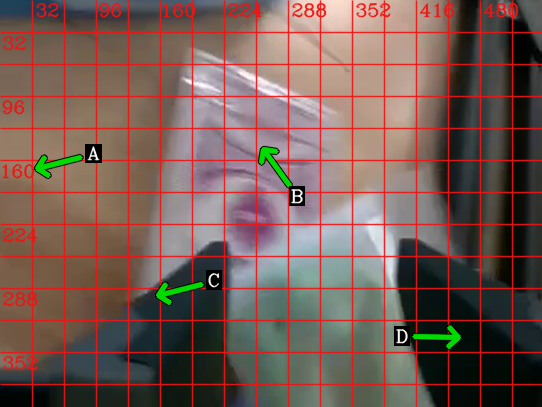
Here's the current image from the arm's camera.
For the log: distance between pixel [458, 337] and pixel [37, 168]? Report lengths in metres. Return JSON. {"value_m": 0.139}
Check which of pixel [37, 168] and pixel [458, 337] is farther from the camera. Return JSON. {"value": "pixel [37, 168]"}
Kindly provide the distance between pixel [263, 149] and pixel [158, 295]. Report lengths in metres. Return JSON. {"value_m": 0.144}
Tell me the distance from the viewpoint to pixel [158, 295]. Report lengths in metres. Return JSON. {"value_m": 0.078}
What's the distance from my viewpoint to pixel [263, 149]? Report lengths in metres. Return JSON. {"value_m": 0.216}
